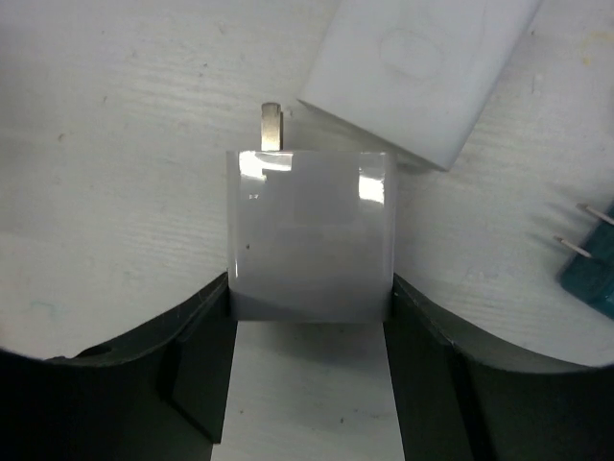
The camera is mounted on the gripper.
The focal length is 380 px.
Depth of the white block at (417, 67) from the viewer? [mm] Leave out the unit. 108
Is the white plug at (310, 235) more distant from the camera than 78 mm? yes
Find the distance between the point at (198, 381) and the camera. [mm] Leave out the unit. 95
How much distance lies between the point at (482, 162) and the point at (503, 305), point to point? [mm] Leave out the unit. 57
